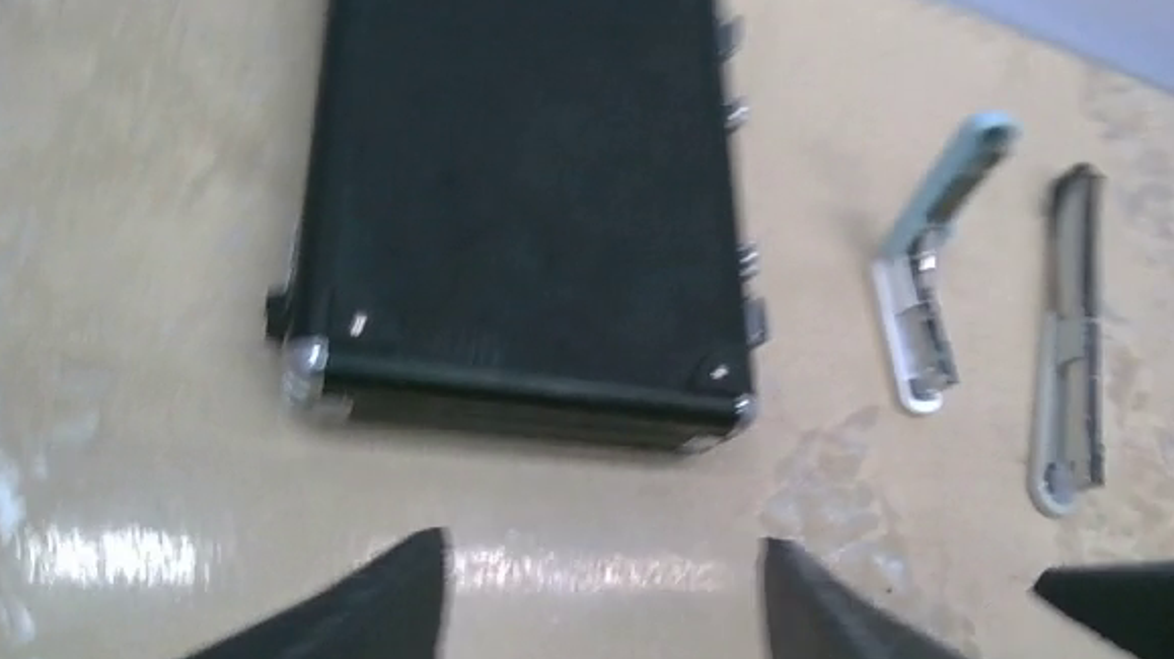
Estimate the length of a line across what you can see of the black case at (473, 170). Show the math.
Physical size ≈ 19.8 cm
Opposite edges: (310, 155), (732, 195)
Size in pixels = sqrt((732 - 310)^2 + (195 - 155)^2) = 424 px
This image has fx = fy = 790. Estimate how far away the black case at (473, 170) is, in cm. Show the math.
Distance from the camera = focal length * physical size / size in pixels = 790 * 19.8 / 424 = 36.9 cm
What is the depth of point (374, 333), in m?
0.30
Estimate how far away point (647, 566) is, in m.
0.39
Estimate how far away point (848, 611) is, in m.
0.10
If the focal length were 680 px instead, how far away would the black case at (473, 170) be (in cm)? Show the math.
Distance from the camera = focal length * physical size / size in pixels = 680 * 19.8 / 424 = 31.8 cm
